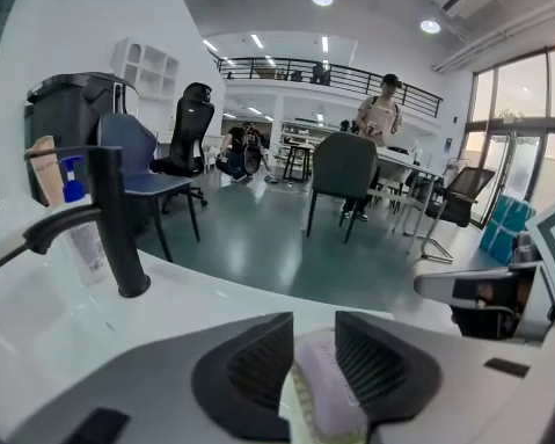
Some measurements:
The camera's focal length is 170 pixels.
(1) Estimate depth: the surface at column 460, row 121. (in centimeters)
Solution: 256.5 cm from the camera.
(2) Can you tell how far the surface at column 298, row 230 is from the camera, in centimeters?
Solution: Close to 144.6 cm.
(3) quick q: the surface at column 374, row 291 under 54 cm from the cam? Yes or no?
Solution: no
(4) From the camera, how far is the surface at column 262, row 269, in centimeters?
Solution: Approximately 96.5 cm.
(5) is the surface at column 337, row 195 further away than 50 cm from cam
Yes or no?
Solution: yes
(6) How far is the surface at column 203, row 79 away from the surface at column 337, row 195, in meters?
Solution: roughly 3.416 m
